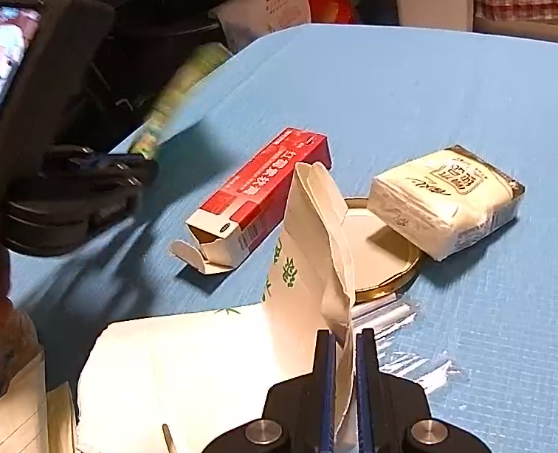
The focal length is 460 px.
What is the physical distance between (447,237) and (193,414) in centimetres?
13.6

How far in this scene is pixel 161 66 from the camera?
2.069 feet

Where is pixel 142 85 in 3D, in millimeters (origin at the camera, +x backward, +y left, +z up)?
(-621, 204, 204)

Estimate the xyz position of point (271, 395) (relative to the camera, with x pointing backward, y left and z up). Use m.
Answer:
(-0.094, 0.002, -0.037)

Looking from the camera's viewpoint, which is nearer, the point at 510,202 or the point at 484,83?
the point at 510,202

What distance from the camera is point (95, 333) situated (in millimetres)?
247

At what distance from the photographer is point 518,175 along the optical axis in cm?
26.3

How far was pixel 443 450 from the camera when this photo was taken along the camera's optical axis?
0.226 ft

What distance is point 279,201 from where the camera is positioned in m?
0.274

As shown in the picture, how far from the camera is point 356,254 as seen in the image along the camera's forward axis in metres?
0.246

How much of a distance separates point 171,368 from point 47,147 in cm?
9.9

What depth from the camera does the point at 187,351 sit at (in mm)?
177

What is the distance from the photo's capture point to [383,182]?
226mm

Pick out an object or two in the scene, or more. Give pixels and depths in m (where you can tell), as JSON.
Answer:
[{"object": "white paper bag", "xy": [212, 372], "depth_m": 0.169}, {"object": "pouch", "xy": [182, 84]}]

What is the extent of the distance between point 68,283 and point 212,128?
0.181 m

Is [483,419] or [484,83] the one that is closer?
[483,419]

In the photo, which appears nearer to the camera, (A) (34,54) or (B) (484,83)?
(A) (34,54)

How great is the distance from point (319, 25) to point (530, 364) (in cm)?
48.7
